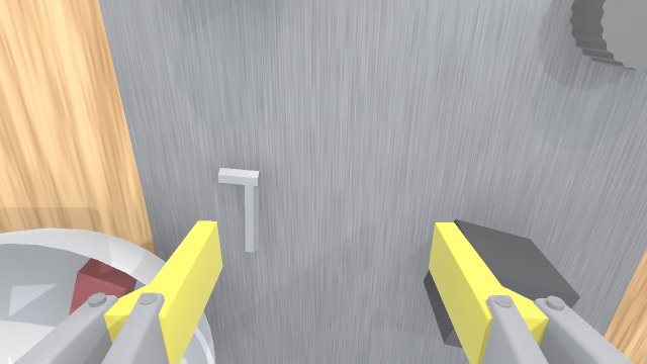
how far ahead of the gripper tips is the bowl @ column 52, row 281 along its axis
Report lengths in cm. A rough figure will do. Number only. 4
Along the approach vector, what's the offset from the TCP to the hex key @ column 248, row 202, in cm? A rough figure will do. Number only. 3
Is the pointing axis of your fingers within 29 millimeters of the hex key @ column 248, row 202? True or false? false
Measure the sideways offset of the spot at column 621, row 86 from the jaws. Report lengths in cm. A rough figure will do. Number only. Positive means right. +14
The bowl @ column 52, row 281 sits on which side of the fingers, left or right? left
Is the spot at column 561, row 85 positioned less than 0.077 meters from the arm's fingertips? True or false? false
